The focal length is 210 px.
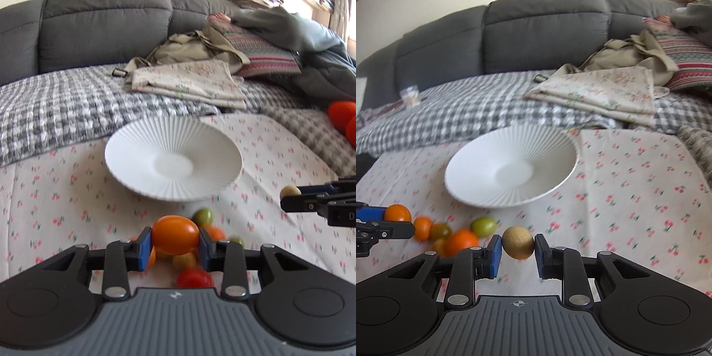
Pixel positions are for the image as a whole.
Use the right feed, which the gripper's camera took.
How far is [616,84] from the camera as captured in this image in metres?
0.487

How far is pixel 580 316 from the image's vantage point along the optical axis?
48 mm

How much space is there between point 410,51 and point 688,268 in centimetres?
141.1

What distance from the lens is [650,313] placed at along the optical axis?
1.73 inches

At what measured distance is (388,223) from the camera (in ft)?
0.504

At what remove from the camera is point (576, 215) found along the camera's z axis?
10.51 inches

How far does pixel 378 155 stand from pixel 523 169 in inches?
20.55

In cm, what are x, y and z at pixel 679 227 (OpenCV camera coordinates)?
(18.8, 6.0, 21.2)

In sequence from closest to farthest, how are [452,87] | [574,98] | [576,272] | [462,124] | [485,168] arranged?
1. [576,272]
2. [485,168]
3. [574,98]
4. [462,124]
5. [452,87]

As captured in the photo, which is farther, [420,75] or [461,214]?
[420,75]

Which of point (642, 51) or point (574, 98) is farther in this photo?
point (642, 51)

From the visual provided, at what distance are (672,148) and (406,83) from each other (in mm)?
1259

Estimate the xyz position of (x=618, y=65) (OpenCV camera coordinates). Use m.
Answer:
(0.264, -0.348, 0.531)

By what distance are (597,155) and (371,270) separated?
428mm

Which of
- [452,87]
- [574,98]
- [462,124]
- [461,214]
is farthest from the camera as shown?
[452,87]

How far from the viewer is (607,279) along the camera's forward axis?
0.231 ft

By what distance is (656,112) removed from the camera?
0.388 m

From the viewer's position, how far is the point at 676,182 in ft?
0.860

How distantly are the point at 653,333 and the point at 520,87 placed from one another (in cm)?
63.9

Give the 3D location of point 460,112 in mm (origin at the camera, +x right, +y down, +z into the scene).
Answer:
(-187, -170, 489)

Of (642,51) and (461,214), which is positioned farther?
(642,51)

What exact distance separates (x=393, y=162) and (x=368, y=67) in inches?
44.29

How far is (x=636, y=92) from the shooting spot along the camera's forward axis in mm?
437
